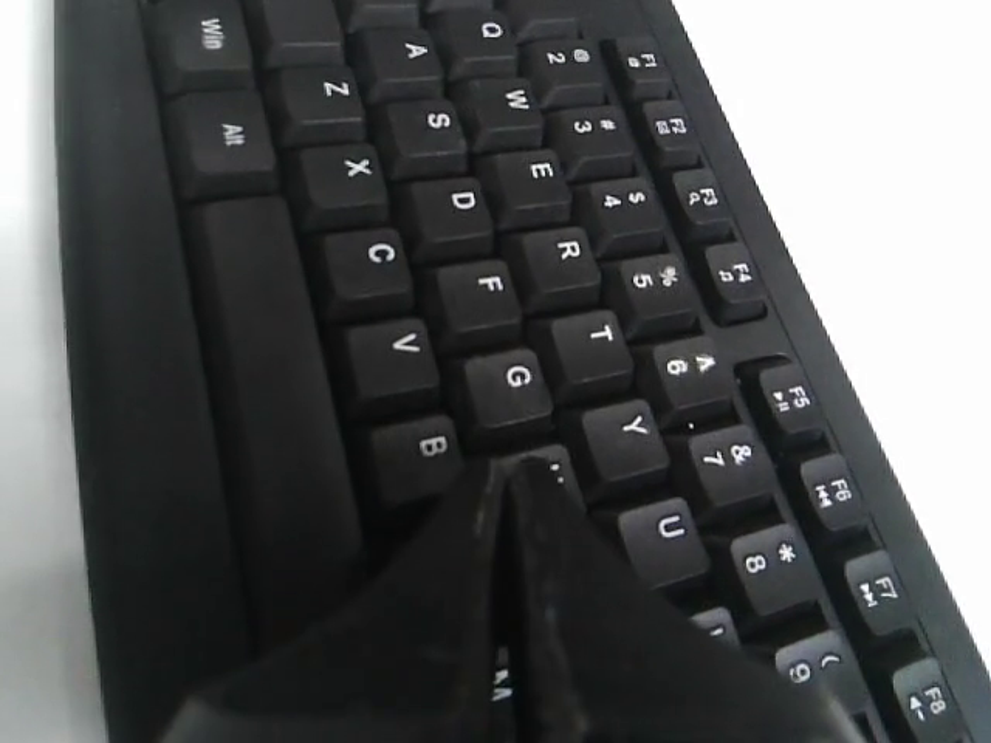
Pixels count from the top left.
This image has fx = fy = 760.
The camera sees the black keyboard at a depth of 0.138 m.
